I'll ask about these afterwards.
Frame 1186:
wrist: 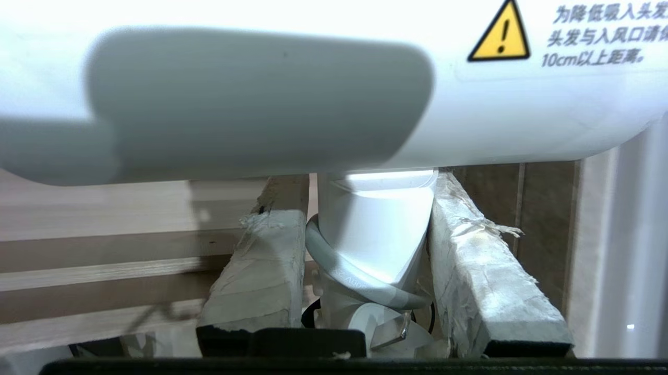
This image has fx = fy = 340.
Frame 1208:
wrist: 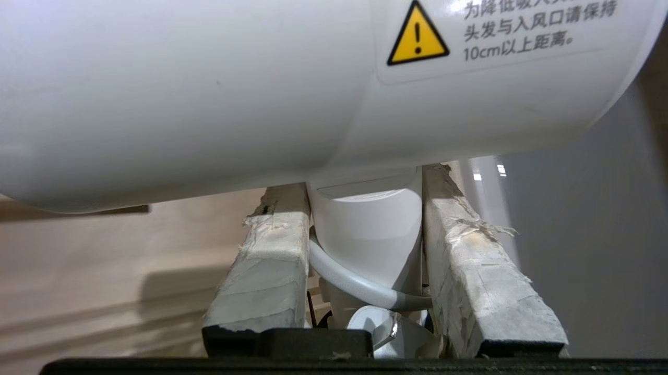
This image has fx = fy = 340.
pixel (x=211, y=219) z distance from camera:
54.2 centimeters
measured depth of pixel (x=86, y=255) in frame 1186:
34.8 centimeters
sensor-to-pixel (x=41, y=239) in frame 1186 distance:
34.9 centimeters
